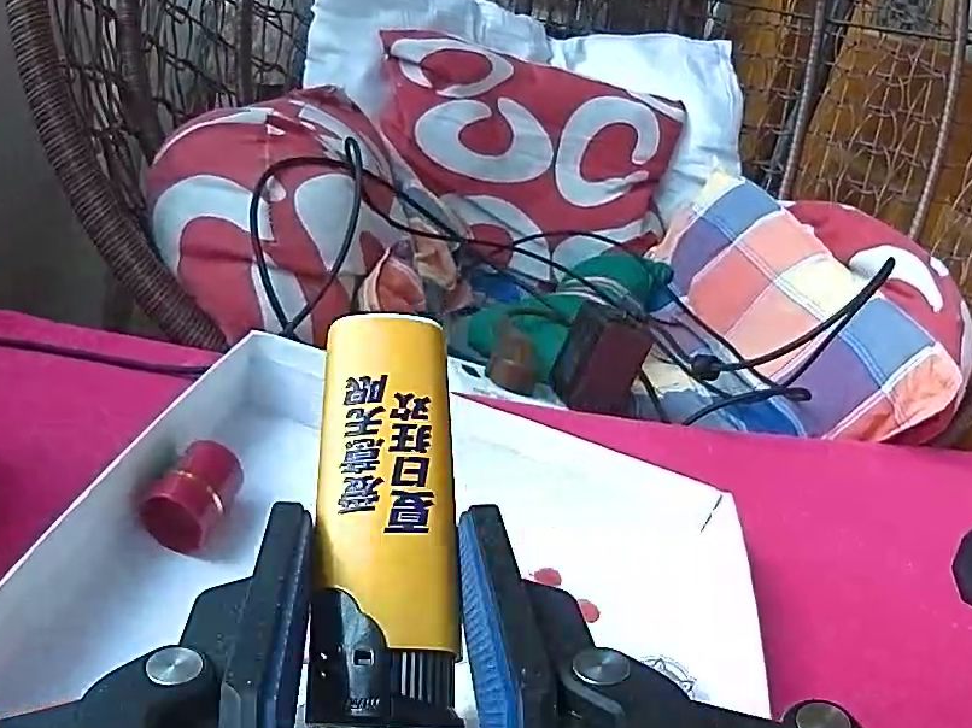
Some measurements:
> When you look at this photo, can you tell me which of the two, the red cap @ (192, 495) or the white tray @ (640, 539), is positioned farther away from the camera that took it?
white tray
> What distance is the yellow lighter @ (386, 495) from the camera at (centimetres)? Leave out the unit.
12.0
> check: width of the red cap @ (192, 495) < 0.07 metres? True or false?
true
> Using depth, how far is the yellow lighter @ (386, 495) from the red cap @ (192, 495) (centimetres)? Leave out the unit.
17.1
